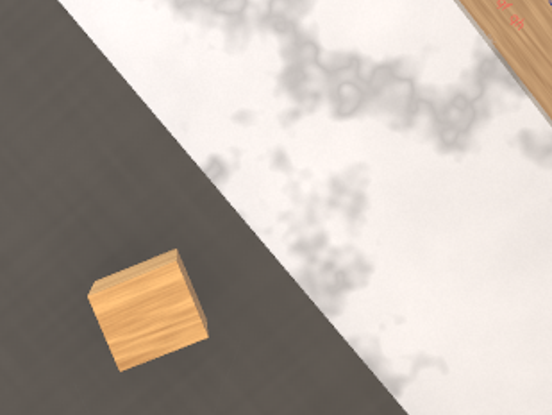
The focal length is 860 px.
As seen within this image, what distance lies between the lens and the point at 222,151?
0.280 metres

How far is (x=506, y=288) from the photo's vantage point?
295 millimetres

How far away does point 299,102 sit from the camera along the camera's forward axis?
0.281 m

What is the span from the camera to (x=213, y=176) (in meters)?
0.280

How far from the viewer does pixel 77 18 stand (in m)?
0.269

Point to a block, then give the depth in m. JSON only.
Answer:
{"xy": [149, 310], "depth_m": 0.259}

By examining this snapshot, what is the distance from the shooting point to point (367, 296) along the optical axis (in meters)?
0.291
